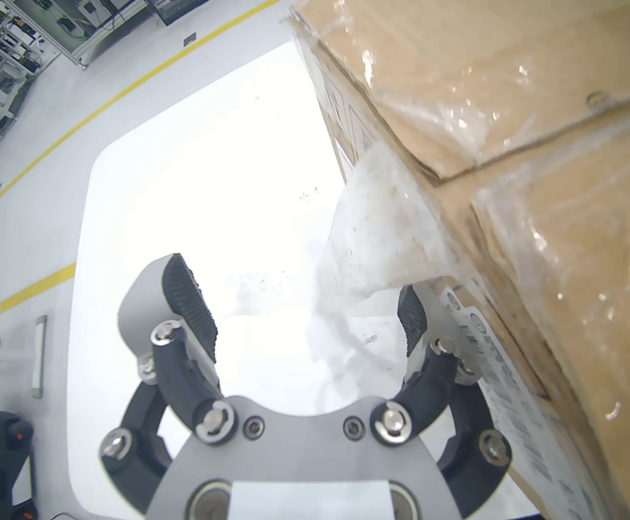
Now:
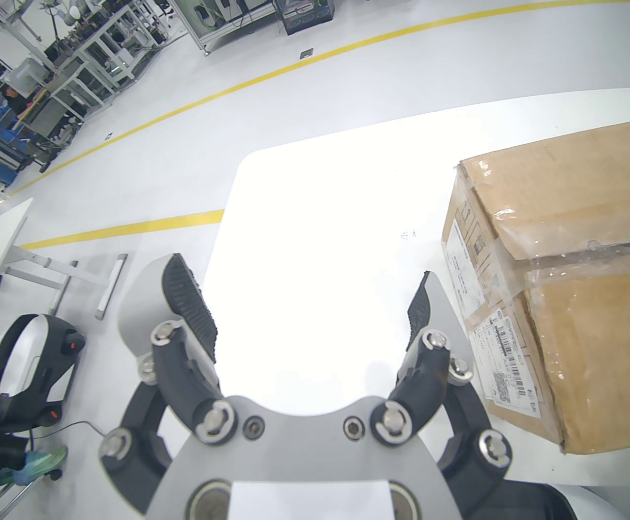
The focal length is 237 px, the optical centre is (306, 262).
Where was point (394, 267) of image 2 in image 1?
[297, 248]
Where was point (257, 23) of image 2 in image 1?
[132, 21]
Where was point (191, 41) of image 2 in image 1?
[65, 59]
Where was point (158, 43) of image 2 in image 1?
[32, 71]
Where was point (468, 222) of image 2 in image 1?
[345, 127]
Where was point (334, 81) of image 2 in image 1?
[225, 60]
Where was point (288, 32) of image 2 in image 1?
[166, 23]
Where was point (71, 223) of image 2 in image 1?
out of view
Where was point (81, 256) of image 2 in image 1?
[2, 332]
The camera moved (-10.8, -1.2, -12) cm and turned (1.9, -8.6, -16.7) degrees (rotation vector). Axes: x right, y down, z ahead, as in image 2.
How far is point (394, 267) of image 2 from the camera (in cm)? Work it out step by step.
Same point in image 1: (297, 248)
Lens distortion: small
Corrected for the turn = (297, 248) rotated by (-1.9, 8.6, 16.7) degrees = (335, 259)
Disparity in x = 335 - 394 = -59 px
Pixels from centre = 335 - 306 = 29 px
Depth = (focal length * move right - pixels from centre * move ahead) / disparity = (237 * (-10.8) - 29 * (-12)) / (-59) = (-2559.6 - (-348)) / (-59) = -2211.6 / (-59) = 37.5 cm
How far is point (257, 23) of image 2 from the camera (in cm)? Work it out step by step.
Same point in image 1: (132, 21)
Lens distortion: too large to triangulate
Depth ~ 251.5 cm
